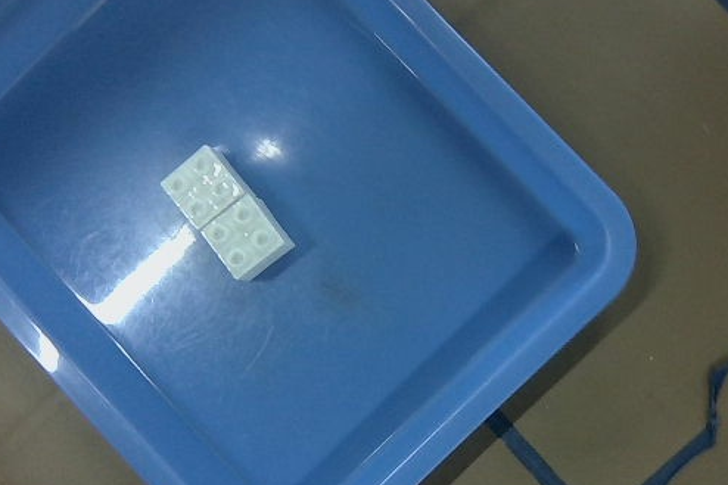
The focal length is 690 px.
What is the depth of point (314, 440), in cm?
36.5
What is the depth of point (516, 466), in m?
0.358
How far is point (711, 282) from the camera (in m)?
0.352
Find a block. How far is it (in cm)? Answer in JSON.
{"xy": [246, 238], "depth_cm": 35.1}
